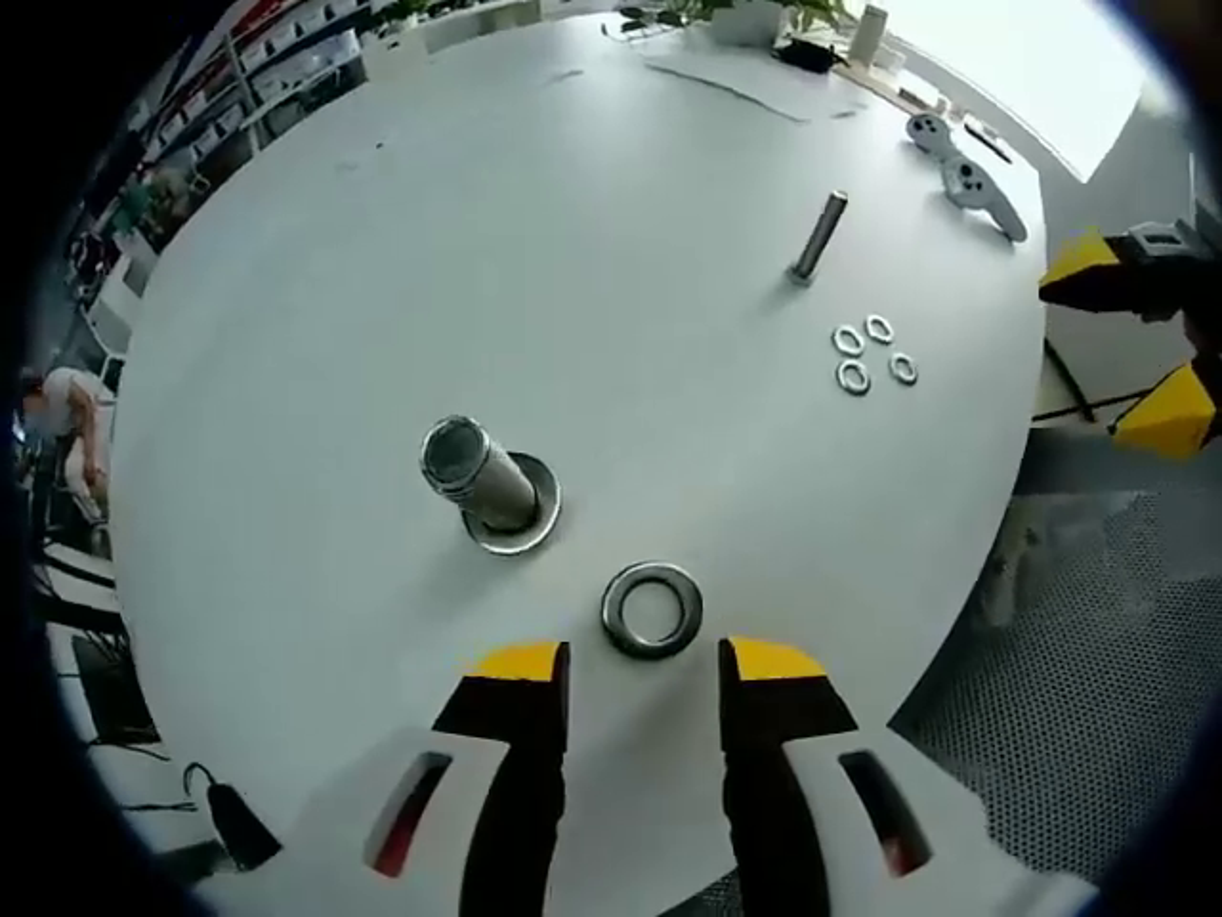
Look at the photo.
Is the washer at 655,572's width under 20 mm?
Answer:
No.
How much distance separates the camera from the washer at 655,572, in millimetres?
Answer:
144 mm.
